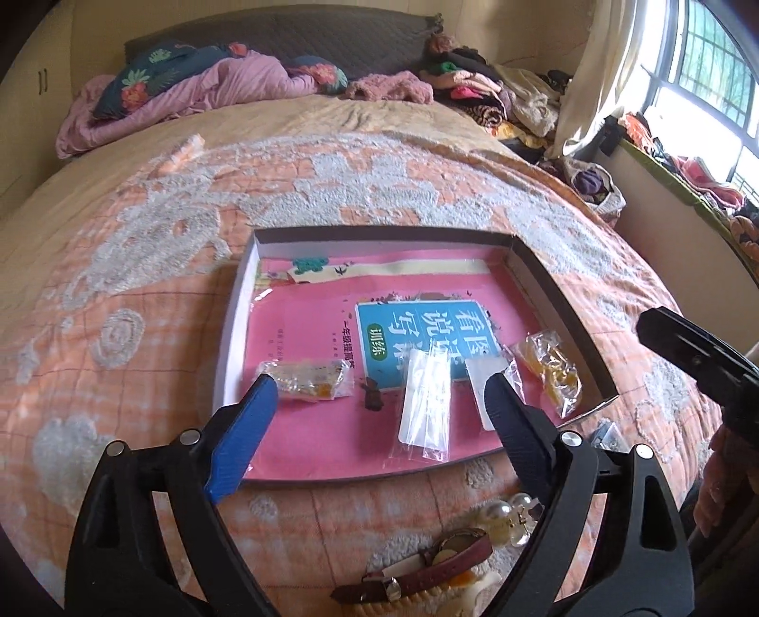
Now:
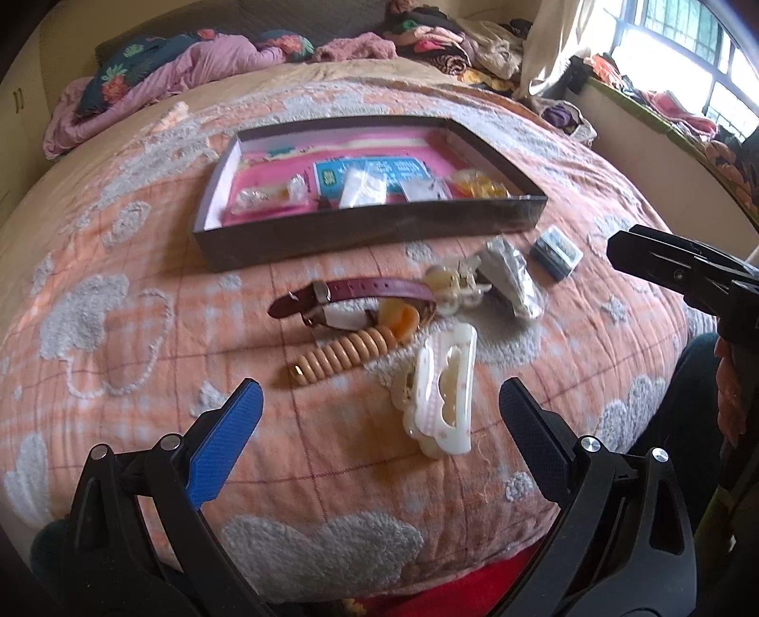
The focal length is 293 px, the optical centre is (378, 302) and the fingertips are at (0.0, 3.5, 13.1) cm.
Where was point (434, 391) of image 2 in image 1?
out of view
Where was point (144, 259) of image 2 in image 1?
[144, 423]
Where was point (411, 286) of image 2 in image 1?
[473, 556]
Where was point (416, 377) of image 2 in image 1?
out of view
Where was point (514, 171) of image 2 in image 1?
[585, 339]
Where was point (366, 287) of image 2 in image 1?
[435, 575]
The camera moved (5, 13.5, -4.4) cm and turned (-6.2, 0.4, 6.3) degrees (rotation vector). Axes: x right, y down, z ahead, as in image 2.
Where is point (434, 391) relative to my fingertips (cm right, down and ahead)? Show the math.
Match in image 1: out of view, so can't triangulate
Estimated depth ≈ 14.3 cm
Right of the camera ≈ 2.8 cm
Down from the camera ≈ 4.5 cm
From the fingertips = (right, down, depth) - fingertips = (2.8, 4.5, 14.3) - (0.0, 3.5, 13.1) = (2.8, 1.0, 1.2) cm
Between the fingers? maybe
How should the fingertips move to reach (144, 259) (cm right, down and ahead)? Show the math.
Match in image 1: (144, 423)
Lens distortion: too large to triangulate
Estimated depth ≈ 20.5 cm
Right of the camera ≈ -21.7 cm
Down from the camera ≈ -4.0 cm
From the fingertips = (right, down, depth) - fingertips = (-21.7, -4.0, 20.5) - (0.0, 3.5, 13.1) = (-21.7, -7.5, 7.4) cm
Between the fingers? no
